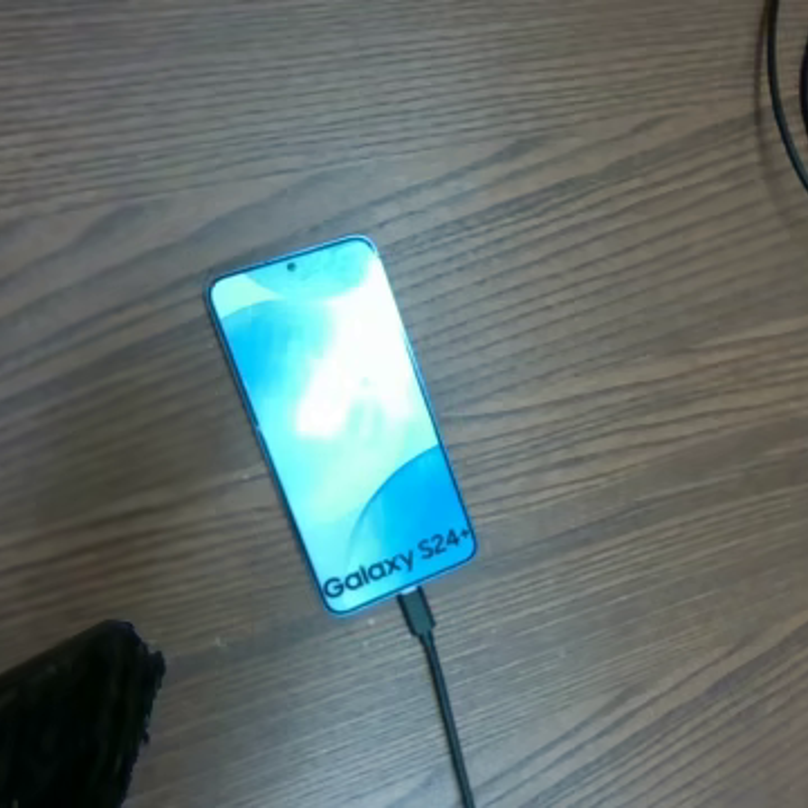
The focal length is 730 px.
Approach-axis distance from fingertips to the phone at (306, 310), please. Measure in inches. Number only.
9.1
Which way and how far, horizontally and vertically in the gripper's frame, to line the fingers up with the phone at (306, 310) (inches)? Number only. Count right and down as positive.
(-3.4, 1.2)
